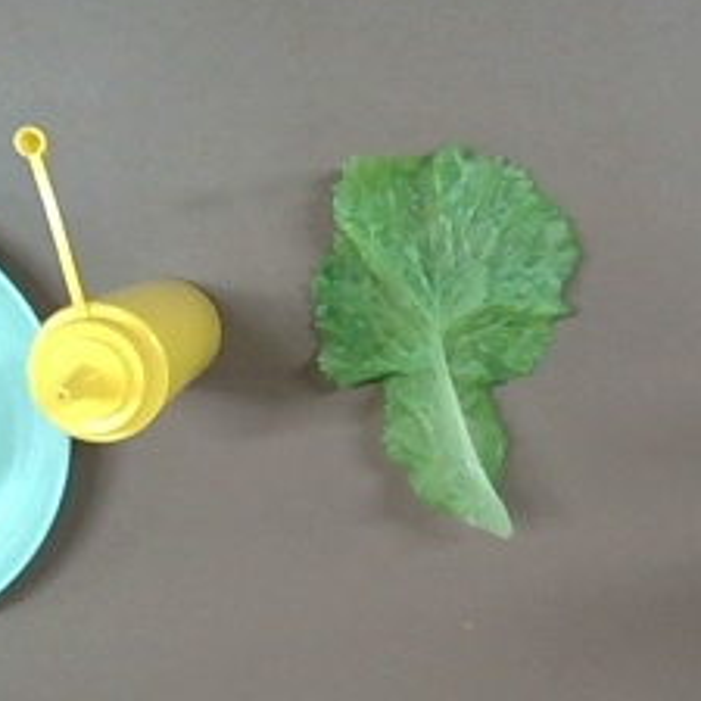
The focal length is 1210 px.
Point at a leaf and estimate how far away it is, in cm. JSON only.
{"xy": [440, 281], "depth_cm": 52.8}
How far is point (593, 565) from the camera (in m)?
0.58
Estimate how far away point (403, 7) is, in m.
0.52
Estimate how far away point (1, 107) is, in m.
0.52
